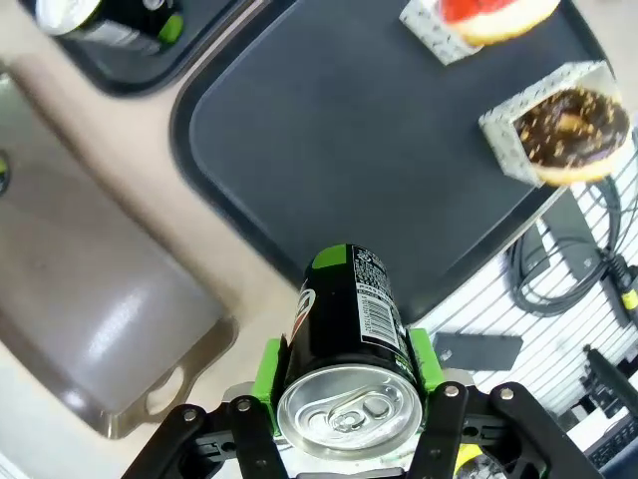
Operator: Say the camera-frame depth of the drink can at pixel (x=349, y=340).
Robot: 11.9 centimetres.
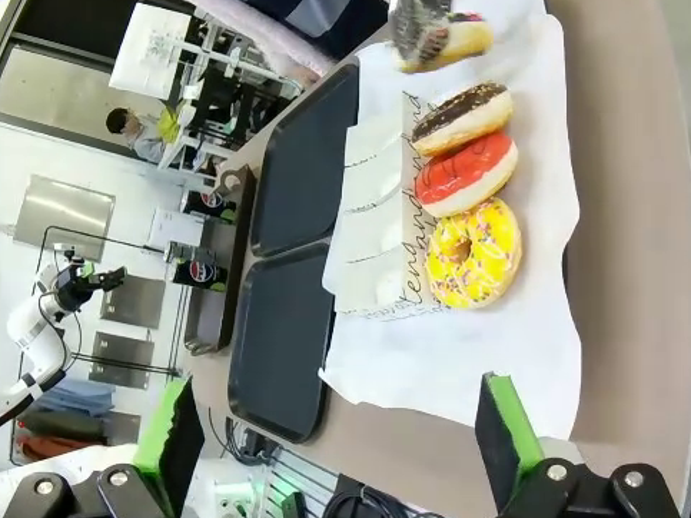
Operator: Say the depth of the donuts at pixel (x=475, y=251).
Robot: 38.5 centimetres.
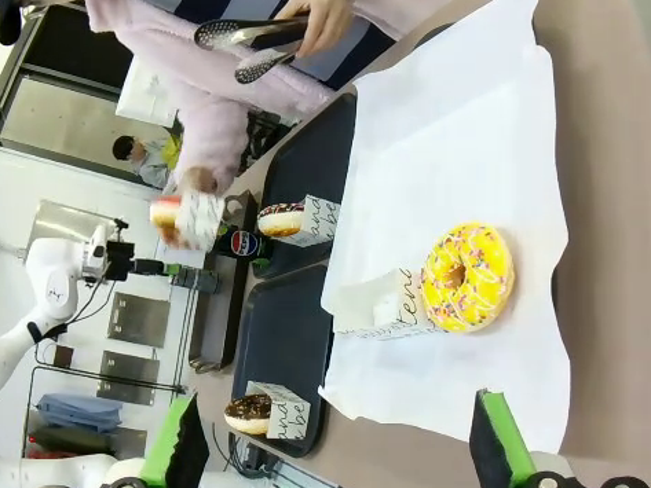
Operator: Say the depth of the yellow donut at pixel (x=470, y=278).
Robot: 37.9 centimetres.
